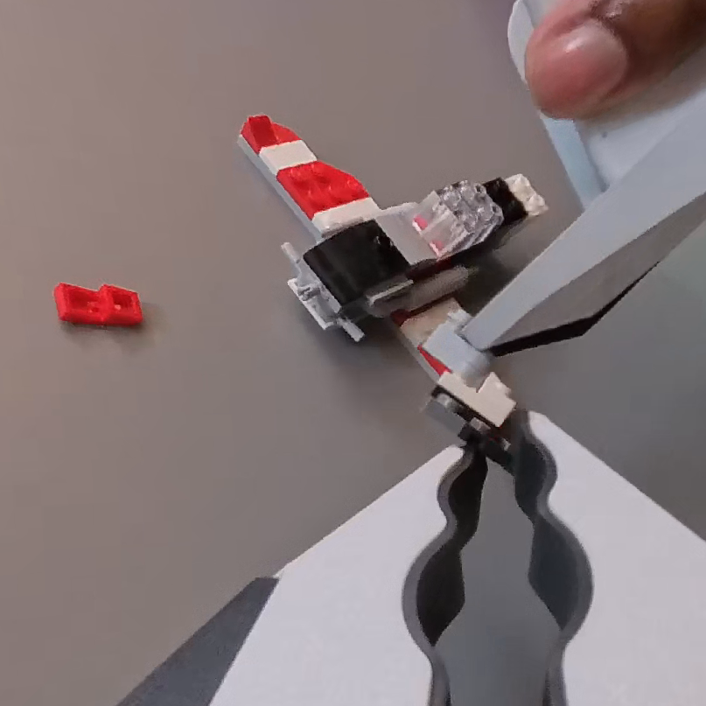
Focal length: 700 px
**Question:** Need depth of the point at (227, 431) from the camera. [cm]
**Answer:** 17.9 centimetres.

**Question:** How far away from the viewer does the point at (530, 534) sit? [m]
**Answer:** 0.195 metres.

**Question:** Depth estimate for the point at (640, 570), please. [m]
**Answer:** 0.085 metres.

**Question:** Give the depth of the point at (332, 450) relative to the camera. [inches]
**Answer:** 7.3 inches.

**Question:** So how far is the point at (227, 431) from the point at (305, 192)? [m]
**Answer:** 0.083 metres.

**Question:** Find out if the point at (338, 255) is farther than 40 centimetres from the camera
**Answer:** No.

